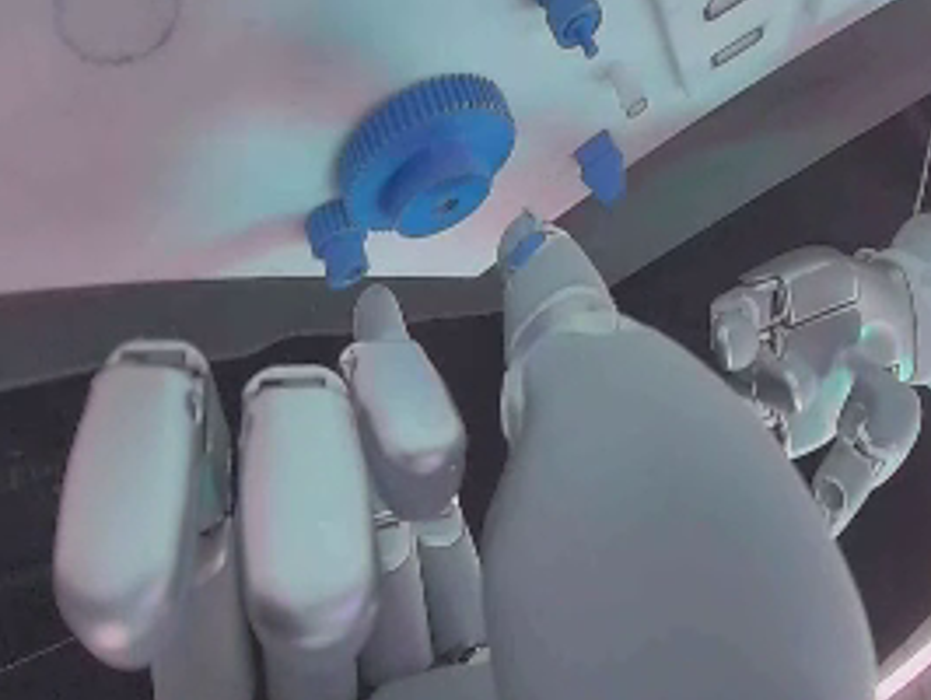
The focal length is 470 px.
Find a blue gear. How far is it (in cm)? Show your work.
Pixel: (432, 152)
Edge pixels: (358, 225), (494, 89)
Span in pixels = √((494 - 358)² + (225 - 89)²) = 192 px
Real span ≈ 5.9 cm
Distance = focal length · real span / span in pixels = 470 · 5.9 / 192 = 14.4 cm
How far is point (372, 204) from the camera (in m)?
0.151
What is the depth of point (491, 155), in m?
0.158
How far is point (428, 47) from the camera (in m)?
0.118
